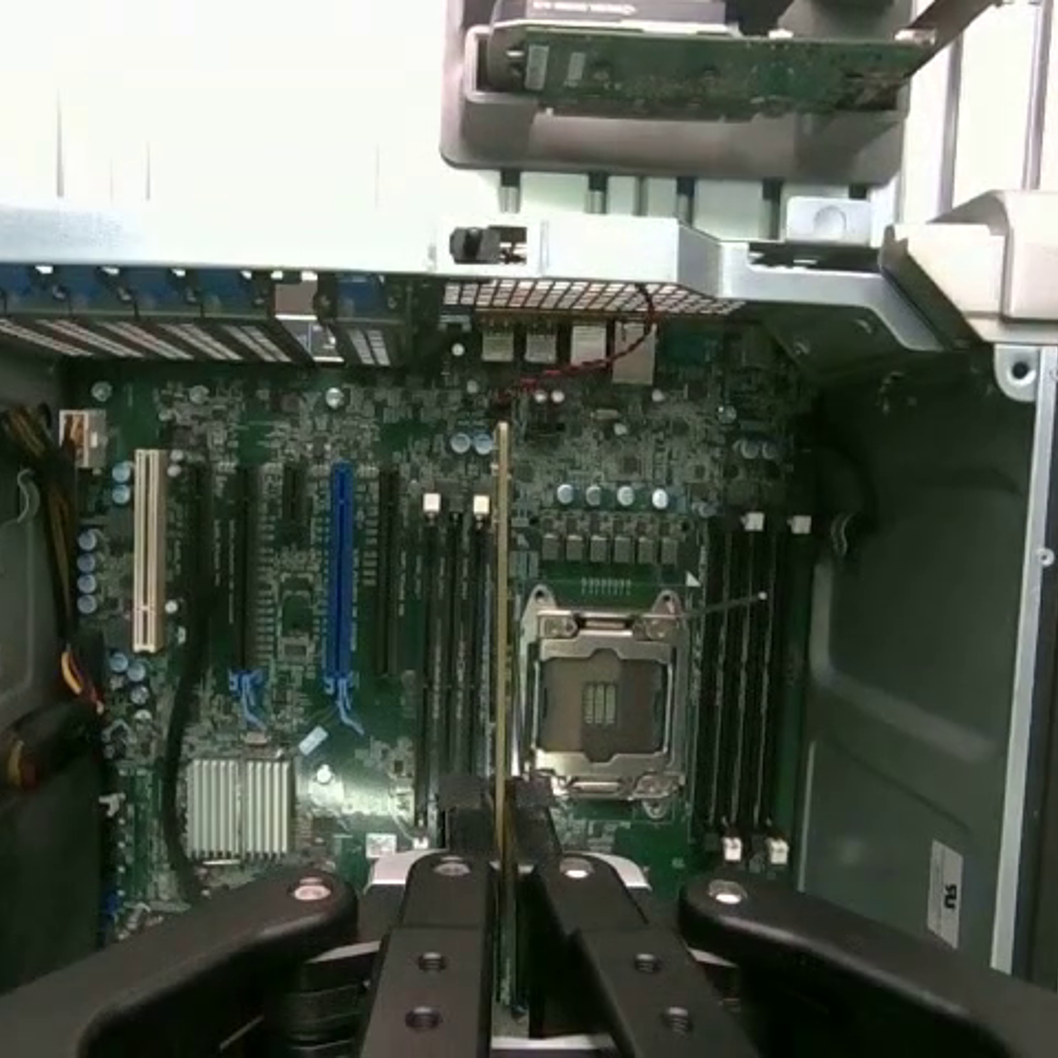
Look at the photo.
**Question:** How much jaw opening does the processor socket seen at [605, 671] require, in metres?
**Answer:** 0.072 m.

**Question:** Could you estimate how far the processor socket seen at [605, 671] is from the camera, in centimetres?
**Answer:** 38.2 cm.

